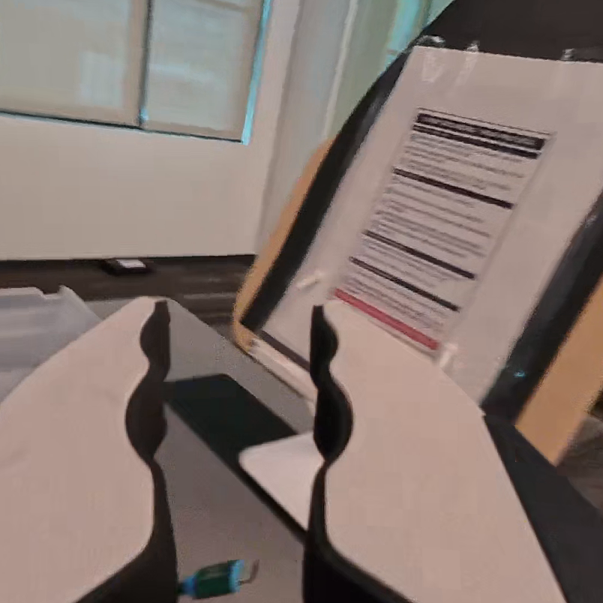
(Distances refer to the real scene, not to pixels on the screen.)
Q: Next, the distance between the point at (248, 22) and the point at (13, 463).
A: Approx. 382.3cm
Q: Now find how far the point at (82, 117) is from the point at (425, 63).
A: Approx. 291.2cm
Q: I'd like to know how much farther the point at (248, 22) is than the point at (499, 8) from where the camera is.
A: Approx. 295.4cm
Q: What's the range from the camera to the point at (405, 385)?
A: Approx. 10.0cm
